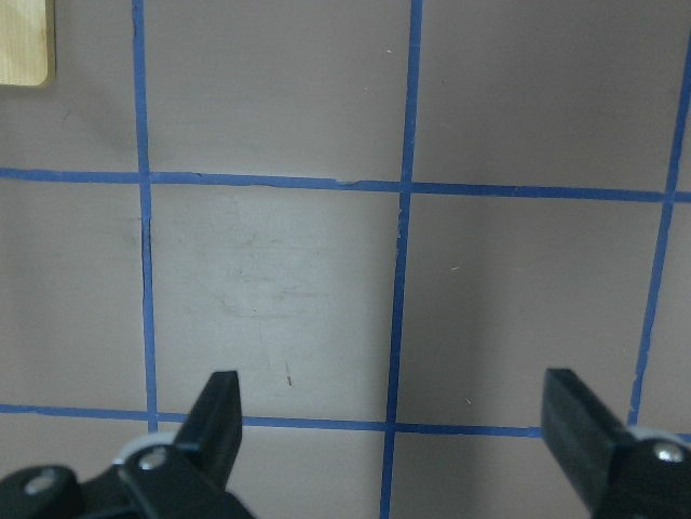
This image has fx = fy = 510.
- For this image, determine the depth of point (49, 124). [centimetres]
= 45.2
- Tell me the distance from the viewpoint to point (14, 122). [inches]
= 17.8
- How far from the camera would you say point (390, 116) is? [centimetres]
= 44.6
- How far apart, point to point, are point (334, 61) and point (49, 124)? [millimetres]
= 262
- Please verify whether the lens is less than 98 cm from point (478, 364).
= yep
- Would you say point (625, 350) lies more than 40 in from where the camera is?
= nope
